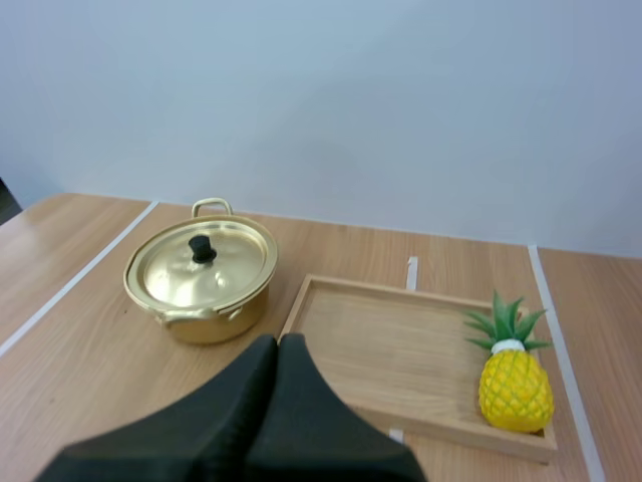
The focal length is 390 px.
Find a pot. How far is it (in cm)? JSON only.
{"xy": [202, 275], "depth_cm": 42.0}
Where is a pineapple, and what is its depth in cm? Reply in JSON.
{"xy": [516, 396], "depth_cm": 31.3}
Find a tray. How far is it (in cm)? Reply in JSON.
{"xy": [391, 350], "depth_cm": 41.6}
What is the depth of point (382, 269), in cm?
53.1
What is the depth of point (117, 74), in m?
0.55
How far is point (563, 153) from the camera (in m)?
0.47
